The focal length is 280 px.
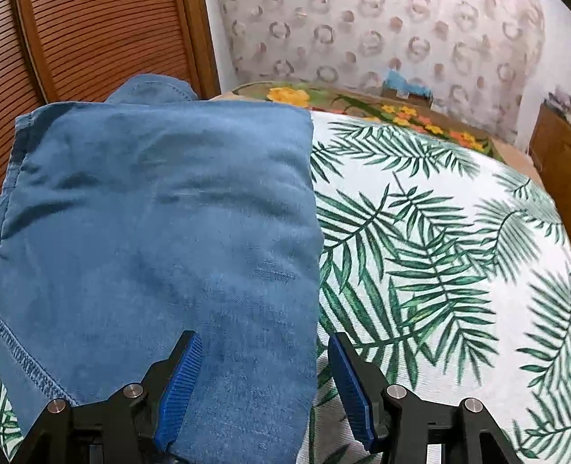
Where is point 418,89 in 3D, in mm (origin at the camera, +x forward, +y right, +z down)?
(1546, 867, -925)

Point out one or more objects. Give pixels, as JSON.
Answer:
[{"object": "leaf-print bedspread", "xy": [446, 253]}]

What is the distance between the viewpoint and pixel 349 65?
164.0cm

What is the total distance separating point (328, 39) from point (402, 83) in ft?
1.81

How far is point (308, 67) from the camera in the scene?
1753 millimetres

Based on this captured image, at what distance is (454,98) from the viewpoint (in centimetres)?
145.9

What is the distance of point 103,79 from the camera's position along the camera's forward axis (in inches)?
28.02

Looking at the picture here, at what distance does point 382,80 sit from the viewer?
1.61 meters

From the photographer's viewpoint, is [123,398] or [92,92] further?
[92,92]

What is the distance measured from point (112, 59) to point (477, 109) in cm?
194.7

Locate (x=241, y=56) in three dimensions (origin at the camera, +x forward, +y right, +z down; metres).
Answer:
(1.863, -0.289, -1.334)

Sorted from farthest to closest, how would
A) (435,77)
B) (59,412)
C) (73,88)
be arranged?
1. (435,77)
2. (73,88)
3. (59,412)

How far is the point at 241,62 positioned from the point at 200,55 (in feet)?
2.98

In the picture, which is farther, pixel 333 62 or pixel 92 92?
pixel 333 62

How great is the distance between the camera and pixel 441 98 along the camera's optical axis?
150.2 cm

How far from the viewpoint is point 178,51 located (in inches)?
38.80

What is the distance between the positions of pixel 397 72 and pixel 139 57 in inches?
58.38

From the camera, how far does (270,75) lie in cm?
189.0
